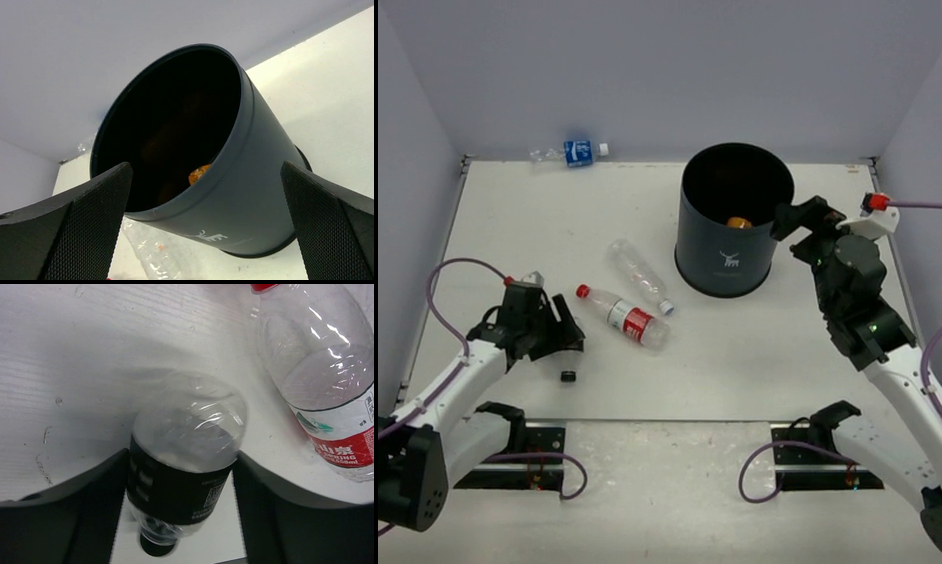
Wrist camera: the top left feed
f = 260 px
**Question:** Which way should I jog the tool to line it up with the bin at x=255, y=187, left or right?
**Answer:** right

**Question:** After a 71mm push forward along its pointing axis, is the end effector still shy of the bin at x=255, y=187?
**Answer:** no

